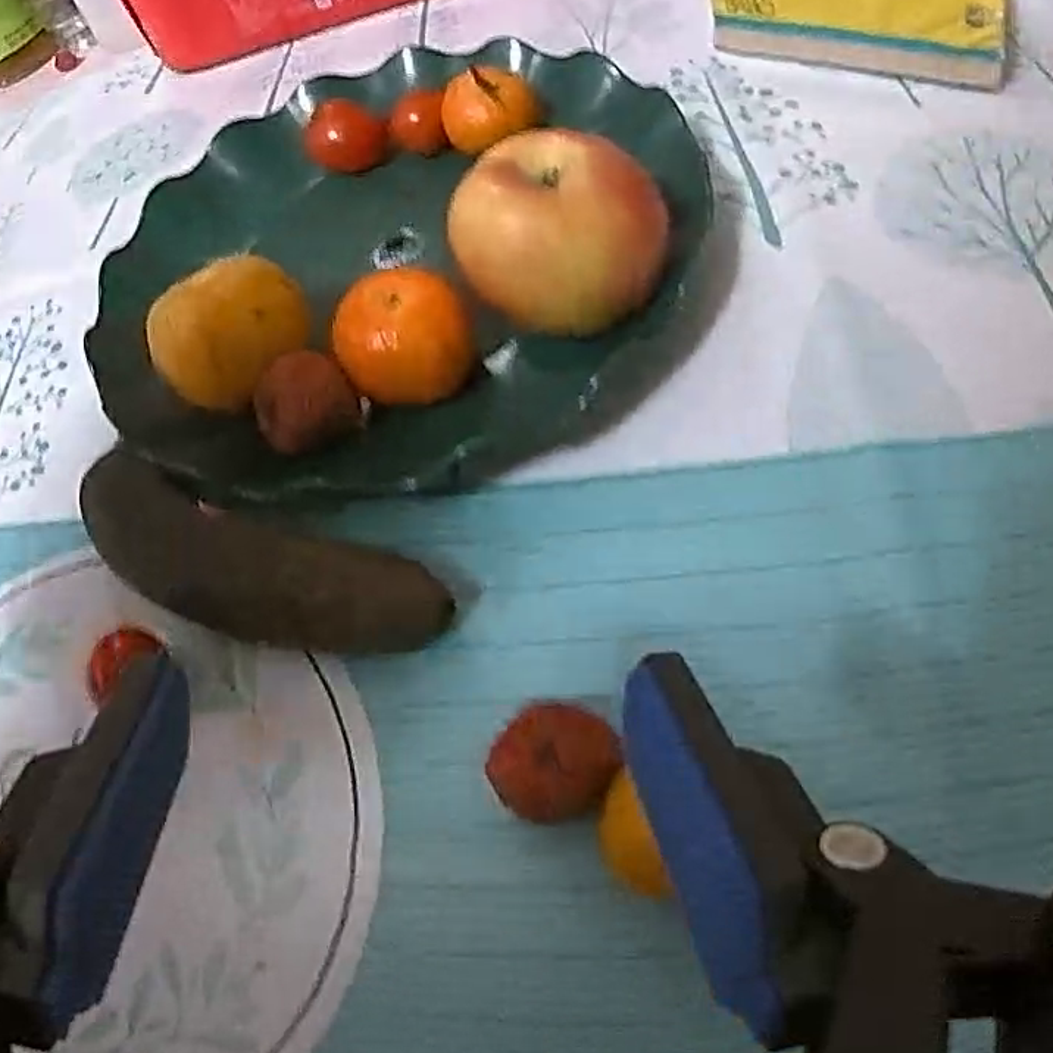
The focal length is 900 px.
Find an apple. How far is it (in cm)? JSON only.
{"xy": [561, 228], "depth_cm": 24.8}
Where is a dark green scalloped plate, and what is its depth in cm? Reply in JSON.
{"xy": [258, 194], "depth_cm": 39.3}
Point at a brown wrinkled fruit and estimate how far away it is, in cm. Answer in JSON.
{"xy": [552, 766], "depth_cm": 19.1}
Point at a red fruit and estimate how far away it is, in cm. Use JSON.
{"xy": [347, 136], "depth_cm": 37.3}
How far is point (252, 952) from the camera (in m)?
0.20
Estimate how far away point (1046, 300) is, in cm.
24.5
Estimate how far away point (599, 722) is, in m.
0.20
